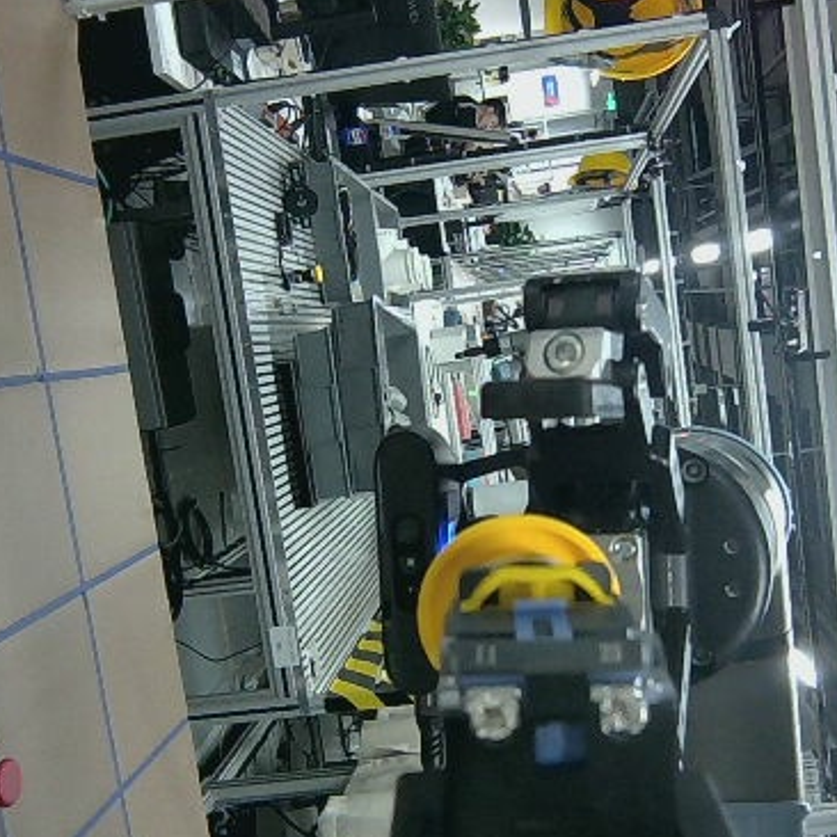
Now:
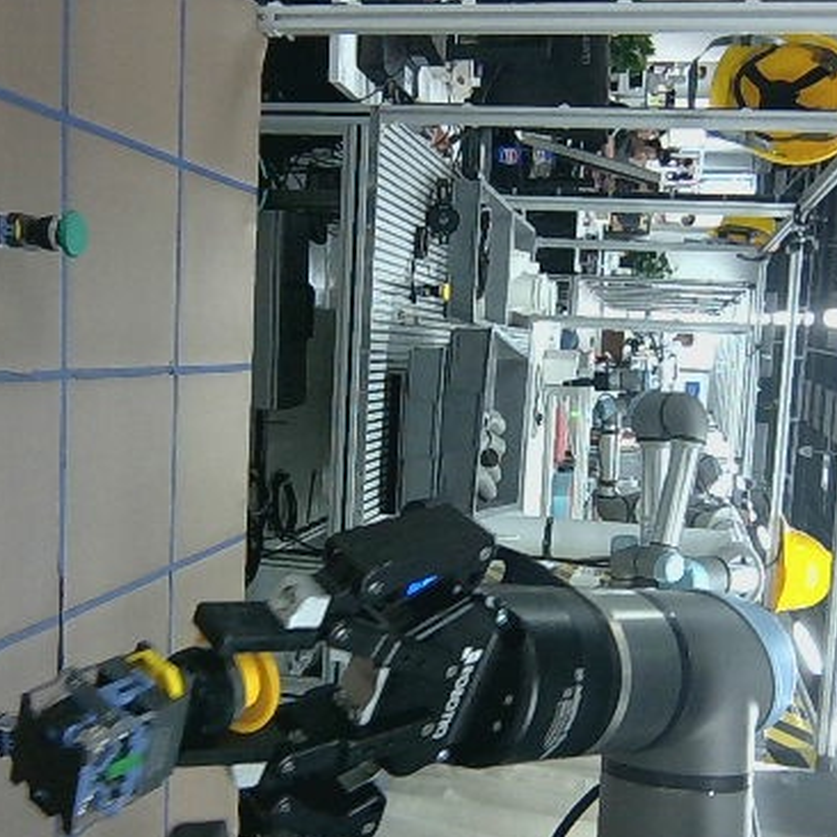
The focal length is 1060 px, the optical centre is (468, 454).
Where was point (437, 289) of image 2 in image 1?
[309, 273]
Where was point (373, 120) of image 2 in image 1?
[208, 106]
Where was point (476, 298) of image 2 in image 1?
[351, 280]
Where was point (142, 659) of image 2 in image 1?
moved
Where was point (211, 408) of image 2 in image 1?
[92, 415]
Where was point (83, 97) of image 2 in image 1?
out of view
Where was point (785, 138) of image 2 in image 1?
[626, 54]
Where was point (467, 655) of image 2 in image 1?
moved
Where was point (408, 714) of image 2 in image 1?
moved
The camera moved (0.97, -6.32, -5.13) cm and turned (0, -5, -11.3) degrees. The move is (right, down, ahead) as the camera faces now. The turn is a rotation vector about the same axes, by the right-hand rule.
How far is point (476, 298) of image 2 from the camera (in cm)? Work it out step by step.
In image 1: (351, 280)
Lens distortion: small
Corrected for the turn = (351, 280) rotated by (0, 5, 11.3) degrees = (479, 270)
Parallax in y = 270 - 298 = -28 px
Pixels from centre = 270 - 454 = -184 px
Depth = (focal length * move down - pixels from centre * move ahead) / parallax = (1060 * (-6.32) - (-184) * (-5.13)) / (-28) = (-6699.2 - 943.92) / (-28) = -7643.12 / (-28) = 273.0 cm
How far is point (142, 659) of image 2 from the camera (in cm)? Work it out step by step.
In image 1: it moved, so can't triangulate
Depth: about 40.6 cm
